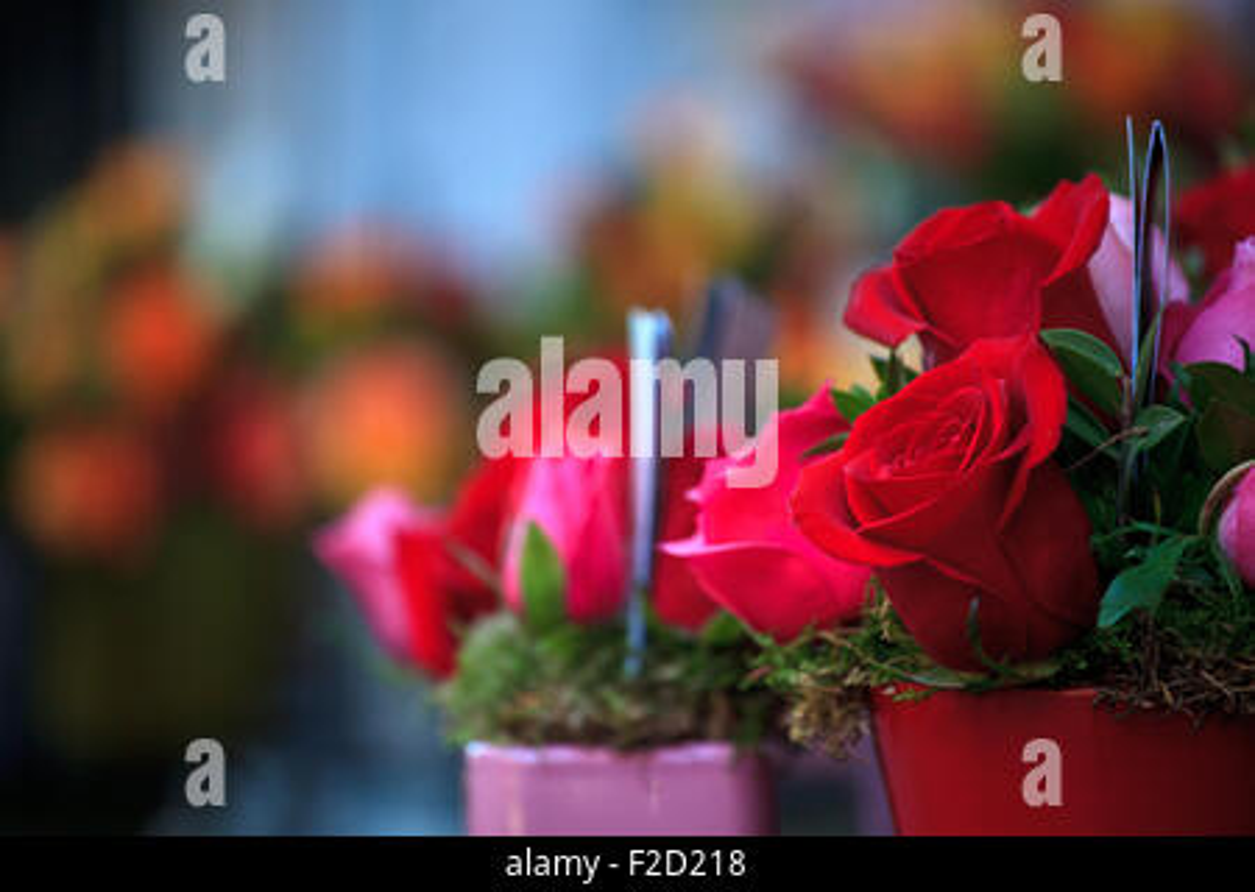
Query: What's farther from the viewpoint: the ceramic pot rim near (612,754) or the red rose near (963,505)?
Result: The ceramic pot rim
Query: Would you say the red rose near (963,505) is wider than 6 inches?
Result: No
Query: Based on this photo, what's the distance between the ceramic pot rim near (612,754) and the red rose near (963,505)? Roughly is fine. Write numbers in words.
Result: Six inches
